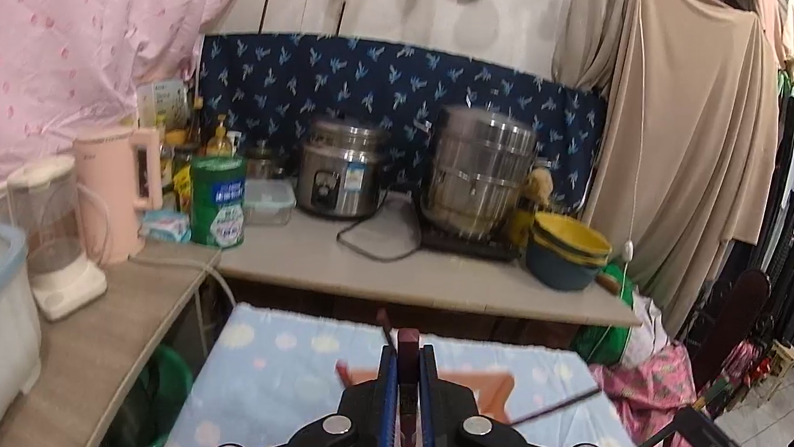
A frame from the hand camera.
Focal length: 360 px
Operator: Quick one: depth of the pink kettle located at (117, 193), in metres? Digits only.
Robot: 0.476
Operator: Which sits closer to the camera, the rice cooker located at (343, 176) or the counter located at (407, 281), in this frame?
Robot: counter
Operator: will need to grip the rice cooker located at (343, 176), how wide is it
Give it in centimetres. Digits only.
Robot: 21.6
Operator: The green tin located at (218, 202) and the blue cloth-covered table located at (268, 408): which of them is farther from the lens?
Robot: green tin
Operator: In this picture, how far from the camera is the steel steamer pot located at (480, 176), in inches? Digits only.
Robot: 33.0
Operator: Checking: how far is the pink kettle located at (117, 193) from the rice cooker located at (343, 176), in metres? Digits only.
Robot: 0.560
